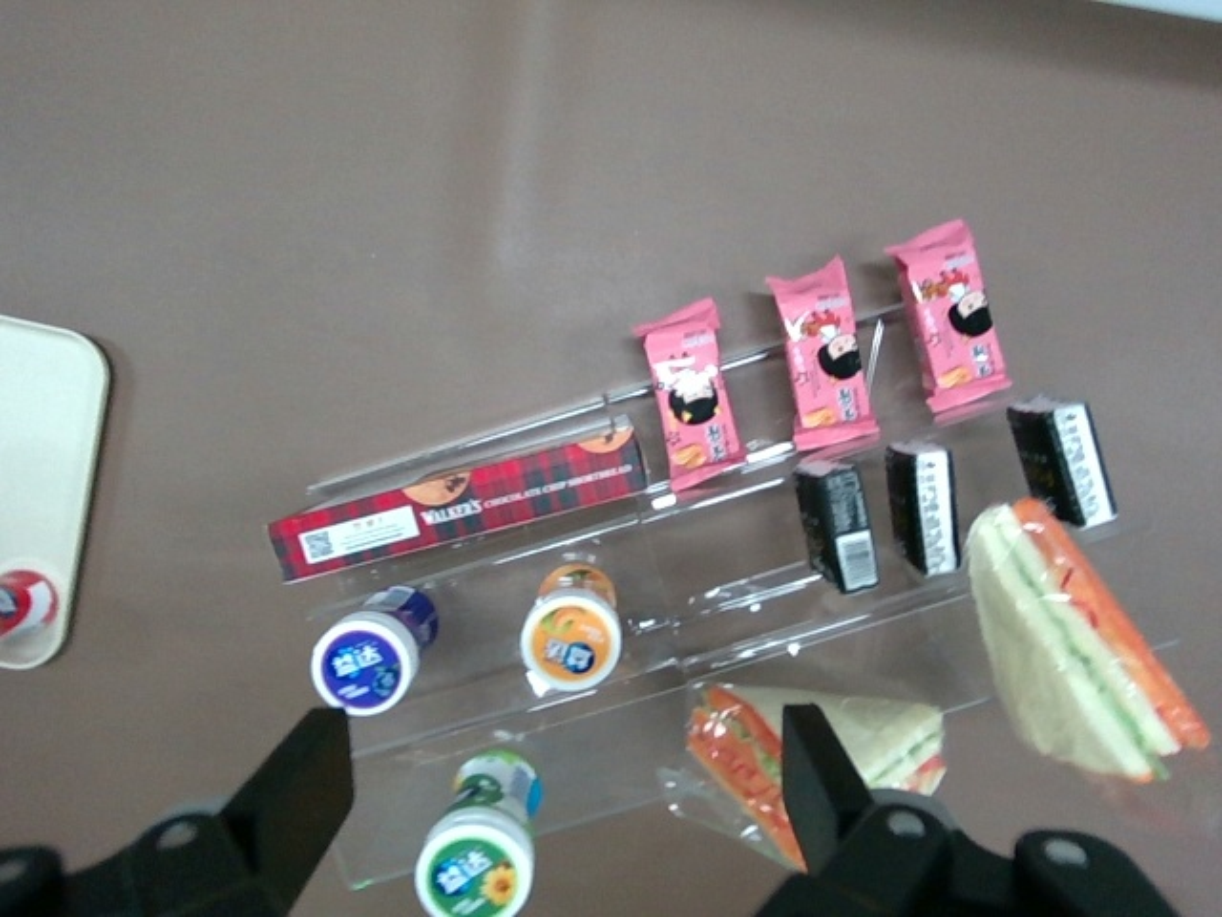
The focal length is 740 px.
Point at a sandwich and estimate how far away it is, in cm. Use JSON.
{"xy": [1089, 696], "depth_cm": 34.5}
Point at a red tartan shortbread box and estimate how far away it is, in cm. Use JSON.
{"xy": [558, 478], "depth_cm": 45.5}
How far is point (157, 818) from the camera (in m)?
0.583
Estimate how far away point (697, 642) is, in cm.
57.8
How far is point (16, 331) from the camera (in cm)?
55.0
